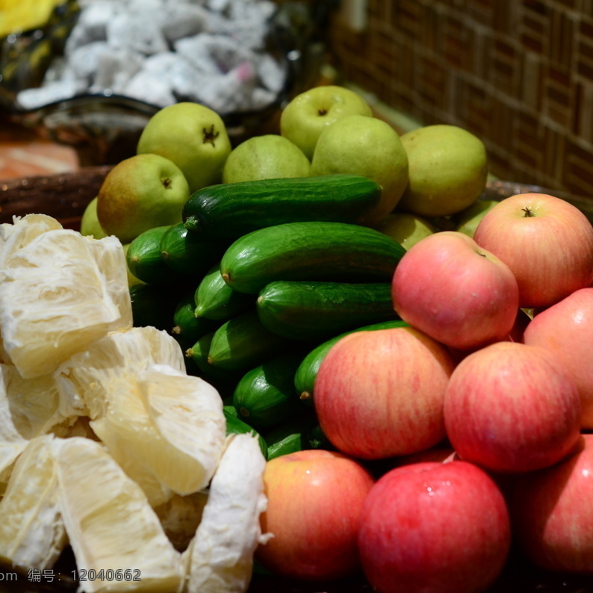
Q: need distance the green cucumber located at (278, 203) to the red apple located at (585, 510)
(in centimeters) Answer in JSON.
A: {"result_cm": 26.2}
Q: What size is the green cucumber located at (278, 203) along its longest edge (centimeters)? Answer in JSON.
A: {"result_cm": 12.0}
Q: will need to grip the green cucumber located at (278, 203), how wide is it
(in centimeters) Answer in JSON.
A: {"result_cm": 2.6}
Q: Measured side to side, is the yellow green pear located at (364, 157) larger than 4.7 cm? Answer in JSON.
A: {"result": true}
Q: Which is nearest the camera out of the red apple located at (585, 510) and the green cucumber located at (278, 203)? Answer in JSON.
A: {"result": "red apple"}
